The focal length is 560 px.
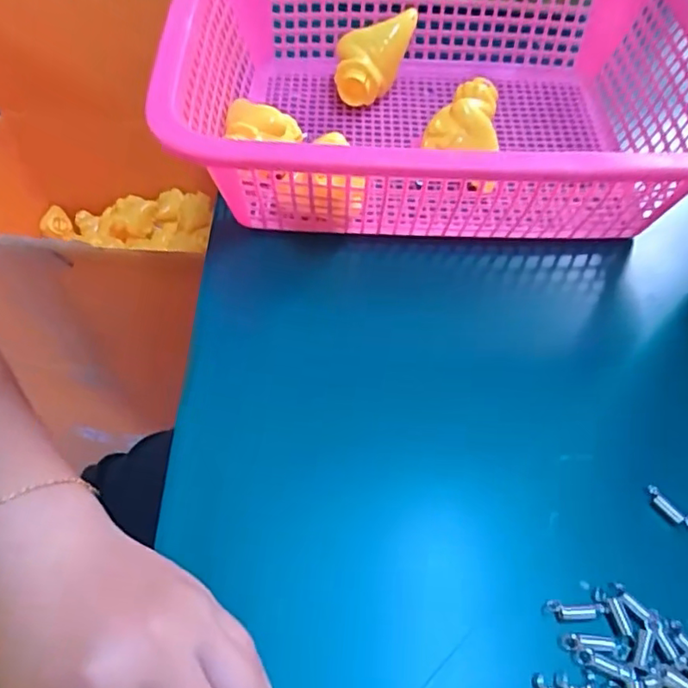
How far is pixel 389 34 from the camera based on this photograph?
43.5 centimetres

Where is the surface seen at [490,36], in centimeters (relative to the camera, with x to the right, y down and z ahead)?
(12.4, -25.8, 49.3)

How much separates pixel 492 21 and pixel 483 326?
267 mm

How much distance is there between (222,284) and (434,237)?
15.7 centimetres

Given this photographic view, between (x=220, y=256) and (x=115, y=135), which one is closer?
(x=220, y=256)

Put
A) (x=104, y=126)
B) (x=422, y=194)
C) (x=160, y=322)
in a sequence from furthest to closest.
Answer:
(x=104, y=126), (x=160, y=322), (x=422, y=194)

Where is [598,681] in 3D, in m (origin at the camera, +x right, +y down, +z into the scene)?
(0.114, 0.151, 0.243)

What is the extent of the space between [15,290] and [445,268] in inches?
15.15

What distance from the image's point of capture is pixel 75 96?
0.818 m

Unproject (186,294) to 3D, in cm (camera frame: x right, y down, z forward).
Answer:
(-13.5, -4.2, 48.9)

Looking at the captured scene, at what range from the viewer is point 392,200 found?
0.344m

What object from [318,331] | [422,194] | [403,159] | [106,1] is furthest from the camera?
[106,1]

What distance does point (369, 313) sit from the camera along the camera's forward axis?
0.420 metres

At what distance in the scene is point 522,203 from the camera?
344mm

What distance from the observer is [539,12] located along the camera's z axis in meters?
0.478

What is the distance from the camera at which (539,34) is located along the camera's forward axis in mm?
489

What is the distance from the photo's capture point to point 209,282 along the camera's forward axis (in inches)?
16.51

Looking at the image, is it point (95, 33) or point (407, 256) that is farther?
point (95, 33)

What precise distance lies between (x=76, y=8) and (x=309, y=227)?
1.844ft

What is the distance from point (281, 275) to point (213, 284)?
0.174 feet

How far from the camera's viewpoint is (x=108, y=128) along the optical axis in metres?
0.845

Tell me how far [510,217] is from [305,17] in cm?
25.3

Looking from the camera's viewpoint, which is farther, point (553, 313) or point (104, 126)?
point (104, 126)
